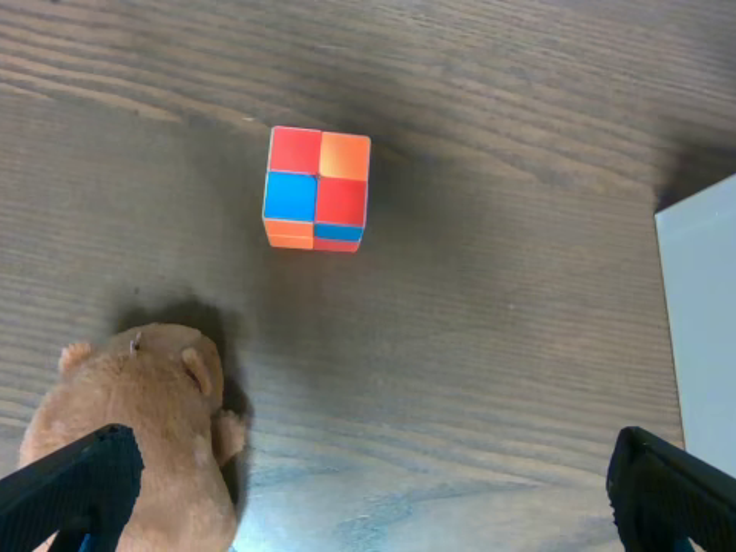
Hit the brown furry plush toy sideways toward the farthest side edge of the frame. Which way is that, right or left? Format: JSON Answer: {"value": "right"}
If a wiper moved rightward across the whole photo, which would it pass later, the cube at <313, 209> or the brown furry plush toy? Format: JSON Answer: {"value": "the cube"}
